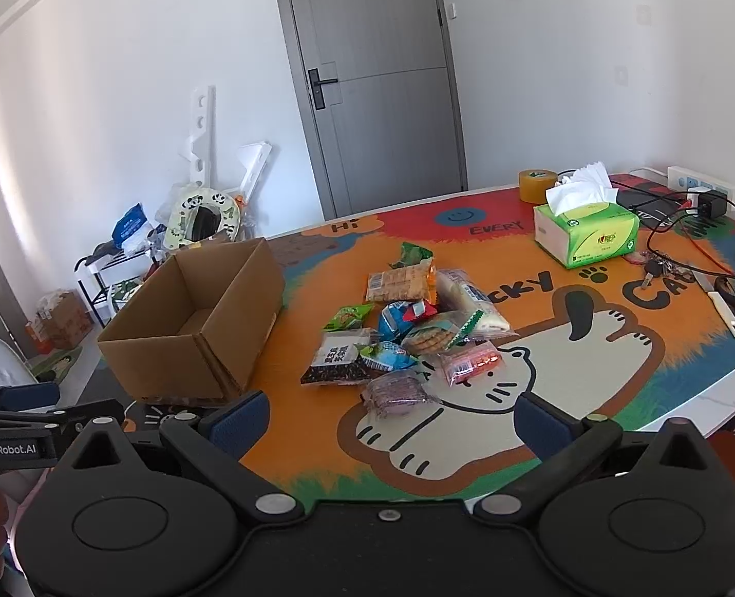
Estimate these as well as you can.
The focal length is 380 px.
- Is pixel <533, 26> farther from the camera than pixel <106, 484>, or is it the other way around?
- Pixel <533, 26>
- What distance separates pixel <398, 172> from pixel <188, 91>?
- Roughly 128 centimeters
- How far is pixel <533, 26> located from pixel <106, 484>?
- Roughly 147 centimeters
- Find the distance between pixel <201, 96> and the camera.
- Roughly 169 centimeters
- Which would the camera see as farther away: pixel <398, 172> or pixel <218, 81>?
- Pixel <398, 172>
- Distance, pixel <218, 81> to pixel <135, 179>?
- Roughly 73 centimeters
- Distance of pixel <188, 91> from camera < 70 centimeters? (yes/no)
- No
